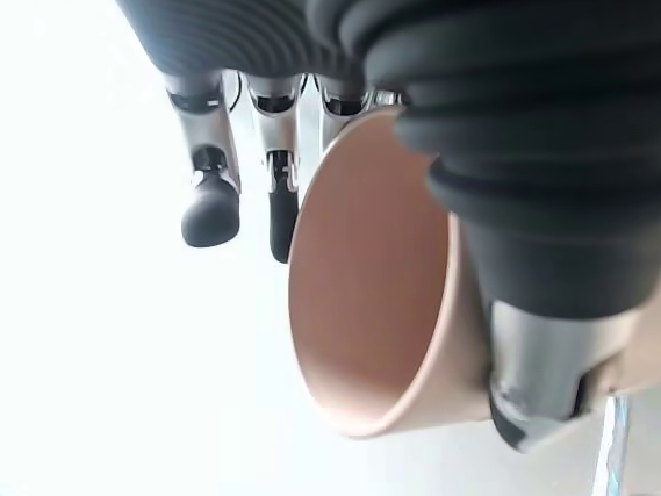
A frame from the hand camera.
What depth does the camera see the spot at x=617, y=382 at?
a. 6.4 cm b. 9.7 cm c. 22.3 cm d. 14.7 cm
Answer: b
Where along the depth axis is the spot at x=519, y=1, counting from the camera?
a. 4.2 cm b. 7.3 cm
Answer: a
Tell me how far it is between the spot at x=352, y=414 and the spot at x=230, y=43.
a. 16.2 cm b. 10.4 cm c. 6.7 cm
Answer: b
